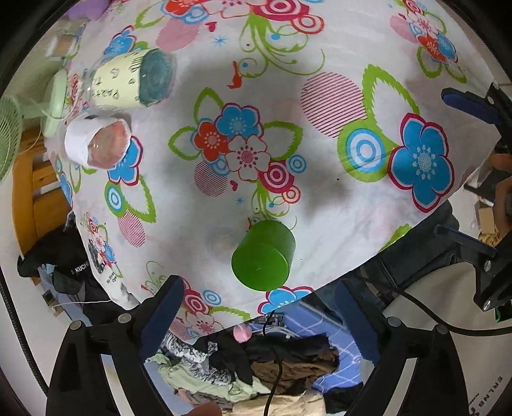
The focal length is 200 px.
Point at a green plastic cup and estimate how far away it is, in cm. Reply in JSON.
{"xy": [262, 259], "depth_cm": 15.4}
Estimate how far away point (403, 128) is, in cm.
12.5
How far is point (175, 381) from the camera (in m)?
0.789
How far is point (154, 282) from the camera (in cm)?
27.3
